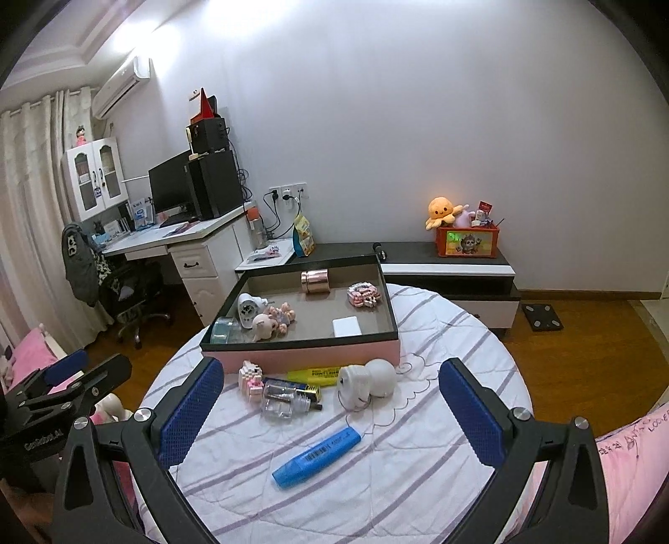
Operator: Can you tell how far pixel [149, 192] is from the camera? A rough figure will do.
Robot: 1.74 meters.
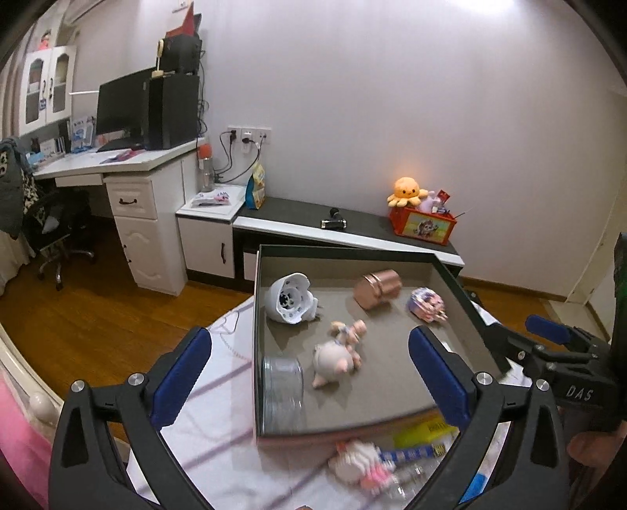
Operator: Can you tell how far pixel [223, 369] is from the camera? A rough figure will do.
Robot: 0.22 meters.
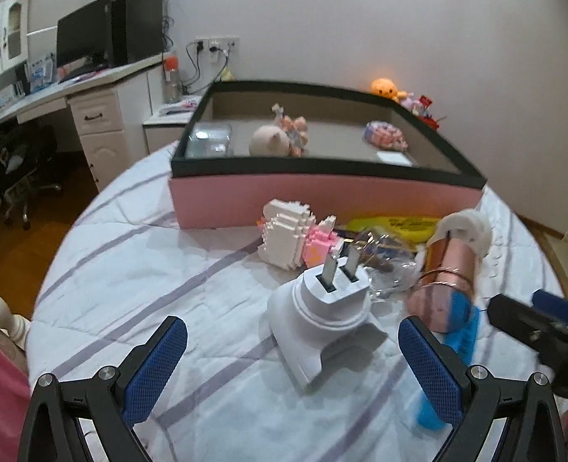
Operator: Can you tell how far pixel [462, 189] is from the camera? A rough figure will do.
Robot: 0.19 meters.
